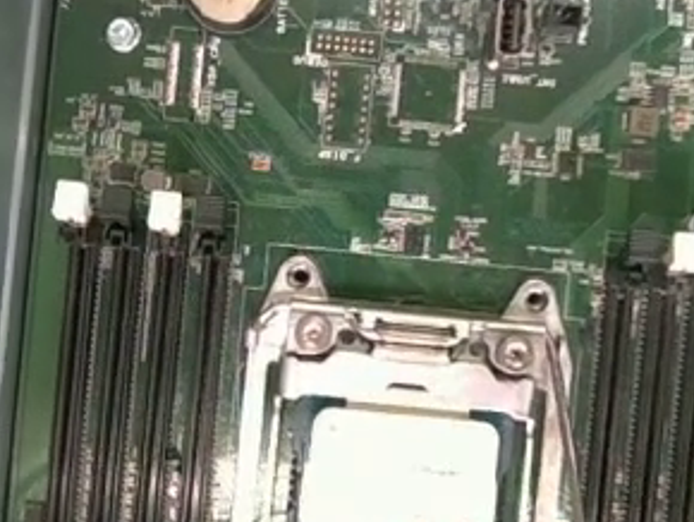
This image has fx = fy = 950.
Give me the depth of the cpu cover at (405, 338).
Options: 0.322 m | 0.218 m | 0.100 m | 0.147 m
0.218 m
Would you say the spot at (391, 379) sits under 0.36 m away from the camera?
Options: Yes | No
Yes
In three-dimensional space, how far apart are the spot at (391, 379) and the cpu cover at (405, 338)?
0.010 m
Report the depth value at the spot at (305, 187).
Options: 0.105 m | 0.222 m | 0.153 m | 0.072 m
0.222 m
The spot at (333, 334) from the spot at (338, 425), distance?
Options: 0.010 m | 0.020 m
0.020 m
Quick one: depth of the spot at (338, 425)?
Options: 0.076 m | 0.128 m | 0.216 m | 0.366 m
0.216 m
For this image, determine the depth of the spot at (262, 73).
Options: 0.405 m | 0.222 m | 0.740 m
0.222 m
